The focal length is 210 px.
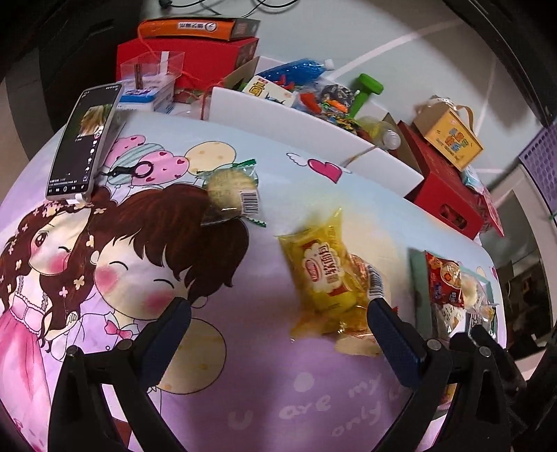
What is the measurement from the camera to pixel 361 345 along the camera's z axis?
15.4 centimetres

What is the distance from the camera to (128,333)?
12.4 centimetres

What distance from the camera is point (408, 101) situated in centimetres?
44.3

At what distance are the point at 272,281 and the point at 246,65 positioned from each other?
47.5 cm

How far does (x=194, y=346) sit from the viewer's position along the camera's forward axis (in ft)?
0.46

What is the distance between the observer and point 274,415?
0.427 ft

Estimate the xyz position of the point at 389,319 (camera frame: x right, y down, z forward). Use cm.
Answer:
(5.0, 3.6, 8.3)

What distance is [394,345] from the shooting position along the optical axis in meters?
0.07

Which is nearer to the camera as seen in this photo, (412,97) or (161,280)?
(161,280)

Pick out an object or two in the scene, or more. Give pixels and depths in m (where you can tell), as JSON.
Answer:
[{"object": "phone", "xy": [84, 143]}, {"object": "clear-wrapped round biscuit", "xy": [229, 190]}, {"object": "yellow snack packet", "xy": [325, 274], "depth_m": 0.154}, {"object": "beige packet", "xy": [358, 342], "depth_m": 0.154}]

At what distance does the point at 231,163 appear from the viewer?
0.776 ft

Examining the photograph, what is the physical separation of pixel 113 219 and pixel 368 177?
0.39 m

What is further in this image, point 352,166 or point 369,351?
point 352,166

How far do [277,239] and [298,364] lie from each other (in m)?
0.12

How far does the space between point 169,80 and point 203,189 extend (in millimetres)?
314

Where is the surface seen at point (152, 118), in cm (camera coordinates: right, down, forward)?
(-18.6, -18.1, 24.1)

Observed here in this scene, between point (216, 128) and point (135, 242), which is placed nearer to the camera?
point (135, 242)

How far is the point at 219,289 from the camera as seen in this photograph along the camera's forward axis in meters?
0.17
